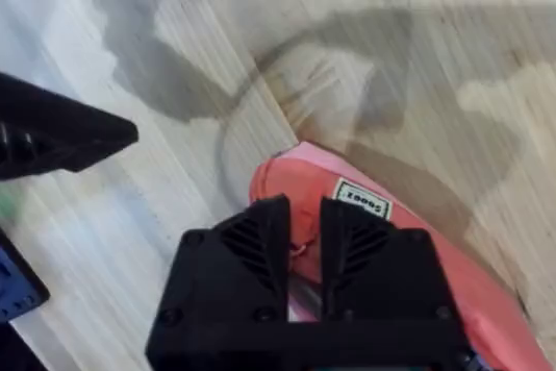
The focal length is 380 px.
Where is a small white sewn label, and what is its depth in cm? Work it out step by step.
Location: (352, 193)
Edges: (335, 187), (390, 208)
Size in the image = sqrt((390 - 335)^2 + (208 - 187)^2) = 59 px
True size: about 3.7 cm
Distance from the camera = focal length * true size / size in the image = 380 * 3.7 / 59 = 23.8 cm
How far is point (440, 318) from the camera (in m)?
0.125
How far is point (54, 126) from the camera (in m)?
0.148
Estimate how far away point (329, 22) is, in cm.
24.4
